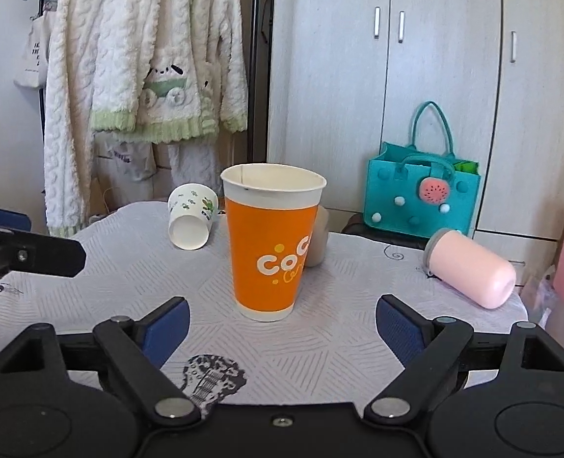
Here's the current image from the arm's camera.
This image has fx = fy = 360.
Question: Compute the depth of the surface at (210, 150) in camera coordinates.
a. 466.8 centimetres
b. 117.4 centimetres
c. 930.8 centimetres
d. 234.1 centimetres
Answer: b

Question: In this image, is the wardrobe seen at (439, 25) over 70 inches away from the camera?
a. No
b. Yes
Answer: a

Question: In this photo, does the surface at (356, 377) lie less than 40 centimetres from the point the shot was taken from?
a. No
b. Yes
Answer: b

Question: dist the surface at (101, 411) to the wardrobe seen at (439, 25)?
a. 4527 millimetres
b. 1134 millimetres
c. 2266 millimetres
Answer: b

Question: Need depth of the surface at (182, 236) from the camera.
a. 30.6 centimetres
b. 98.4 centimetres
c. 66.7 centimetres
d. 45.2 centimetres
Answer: d

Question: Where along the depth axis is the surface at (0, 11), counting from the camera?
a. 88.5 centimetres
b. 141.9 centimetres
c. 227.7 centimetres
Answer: a

